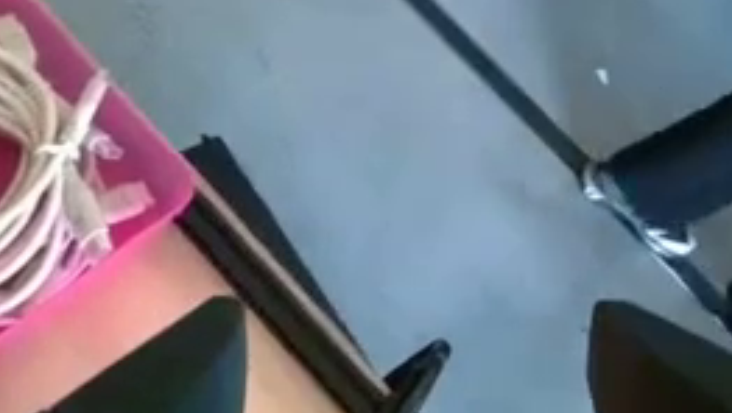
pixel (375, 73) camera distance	189.8 cm
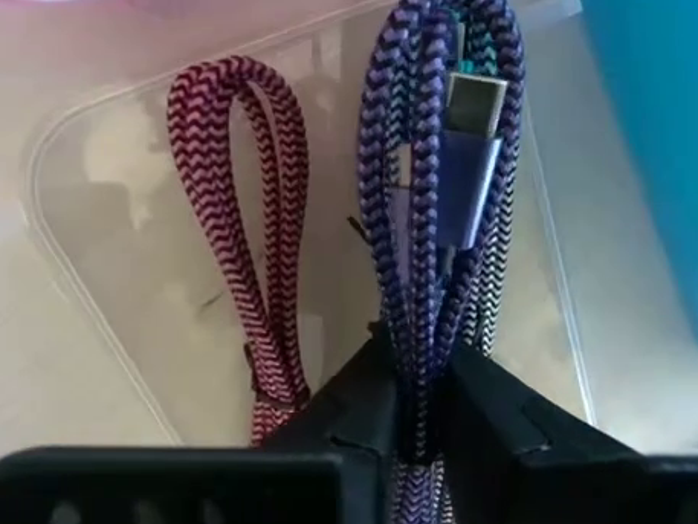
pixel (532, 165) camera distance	13.3 cm
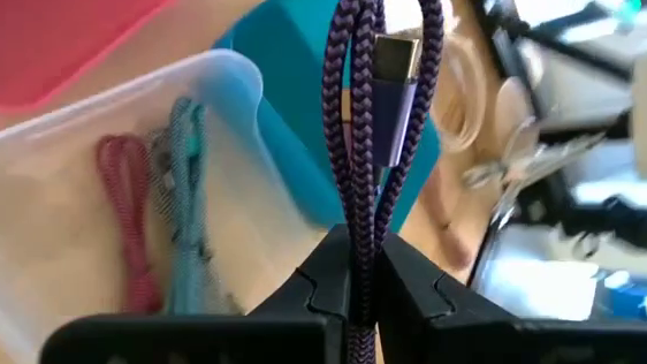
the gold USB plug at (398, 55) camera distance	7.6 cm
